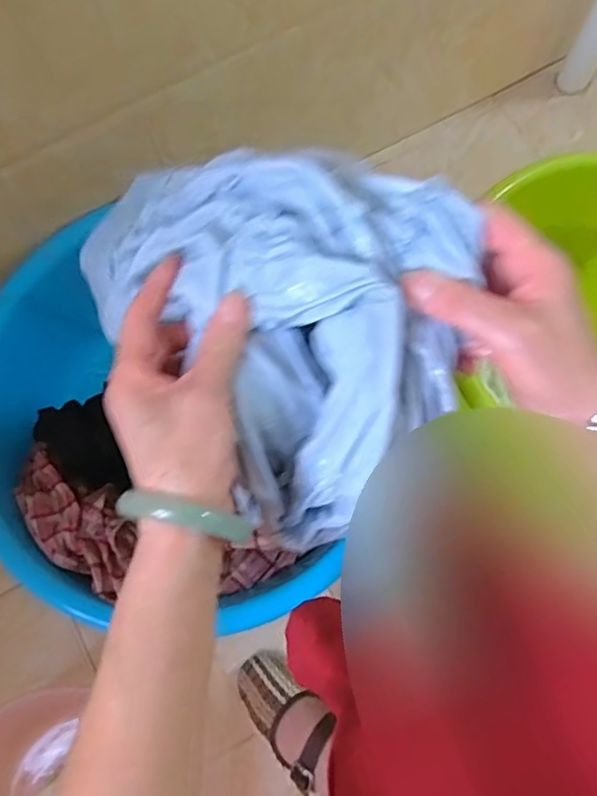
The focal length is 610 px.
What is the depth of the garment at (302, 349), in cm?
34.3
